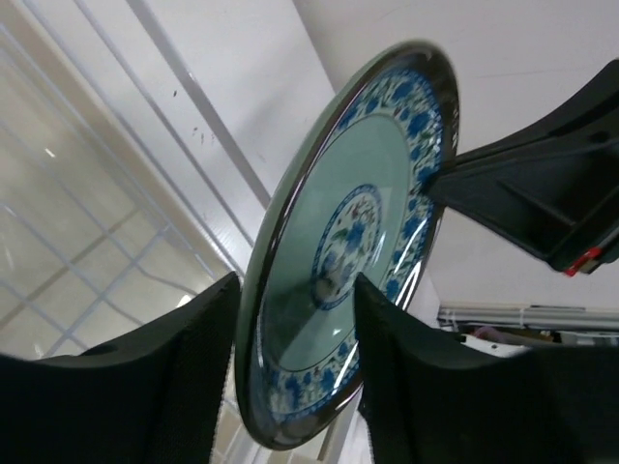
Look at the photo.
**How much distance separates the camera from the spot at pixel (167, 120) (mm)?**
Roughly 356 millimeters from the viewpoint.

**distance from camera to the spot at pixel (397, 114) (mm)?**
Depth: 153 millimeters.

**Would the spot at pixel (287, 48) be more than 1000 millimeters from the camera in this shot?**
No.

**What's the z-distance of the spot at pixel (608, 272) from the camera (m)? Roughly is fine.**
Estimated at 0.70 meters.

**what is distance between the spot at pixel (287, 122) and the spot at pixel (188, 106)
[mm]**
It comes to 161 millimeters.

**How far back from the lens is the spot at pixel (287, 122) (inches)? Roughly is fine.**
Estimated at 20 inches.

